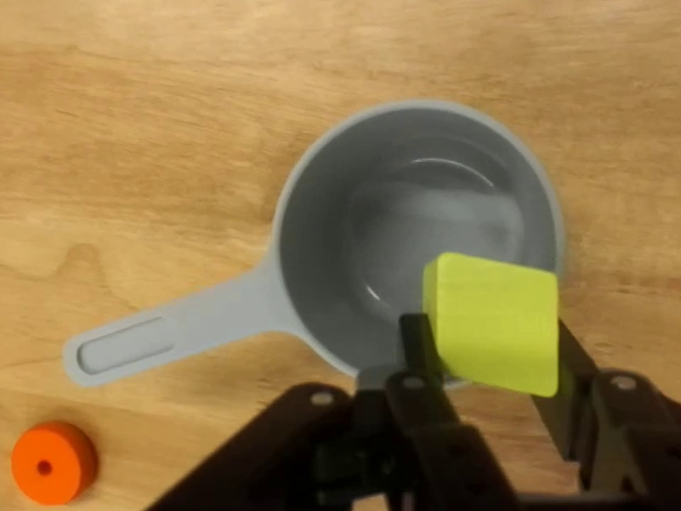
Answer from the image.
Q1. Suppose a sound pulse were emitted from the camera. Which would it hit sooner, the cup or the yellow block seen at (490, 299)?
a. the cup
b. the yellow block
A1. b

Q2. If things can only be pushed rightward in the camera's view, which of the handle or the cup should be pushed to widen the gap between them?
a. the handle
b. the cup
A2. b

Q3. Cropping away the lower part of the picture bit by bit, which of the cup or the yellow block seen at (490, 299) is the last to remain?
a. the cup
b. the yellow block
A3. a

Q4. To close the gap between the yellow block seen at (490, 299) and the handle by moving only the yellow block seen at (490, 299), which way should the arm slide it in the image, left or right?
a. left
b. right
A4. a

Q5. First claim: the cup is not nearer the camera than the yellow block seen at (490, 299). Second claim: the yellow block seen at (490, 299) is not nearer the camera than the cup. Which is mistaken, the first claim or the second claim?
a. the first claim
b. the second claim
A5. b

